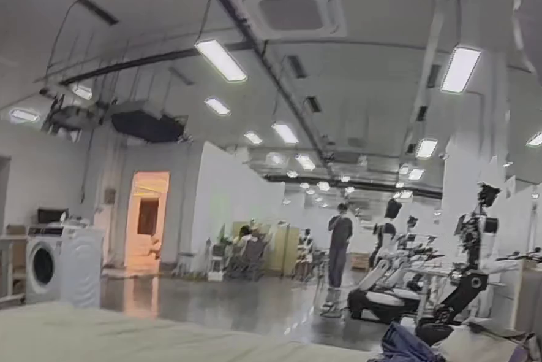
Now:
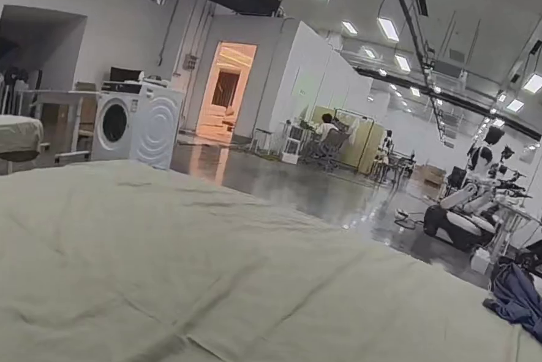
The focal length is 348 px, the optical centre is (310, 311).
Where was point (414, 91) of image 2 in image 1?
[323, 185]
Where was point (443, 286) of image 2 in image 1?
[324, 359]
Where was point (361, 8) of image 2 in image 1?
[261, 117]
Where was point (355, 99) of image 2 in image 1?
[270, 206]
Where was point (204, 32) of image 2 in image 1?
[119, 165]
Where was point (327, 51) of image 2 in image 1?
[236, 165]
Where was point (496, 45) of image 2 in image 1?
[385, 123]
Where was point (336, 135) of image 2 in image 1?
[255, 245]
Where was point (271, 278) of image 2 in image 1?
out of view
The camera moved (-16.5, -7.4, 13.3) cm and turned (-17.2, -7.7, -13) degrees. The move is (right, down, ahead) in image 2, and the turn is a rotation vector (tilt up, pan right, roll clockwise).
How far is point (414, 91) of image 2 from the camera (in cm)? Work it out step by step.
Match in image 1: (323, 185)
Lens distortion: too large to triangulate
Depth ≈ 615.1 cm
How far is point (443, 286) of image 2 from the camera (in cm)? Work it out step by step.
Match in image 1: (324, 359)
Lens distortion: too large to triangulate
Depth ≈ 89.0 cm
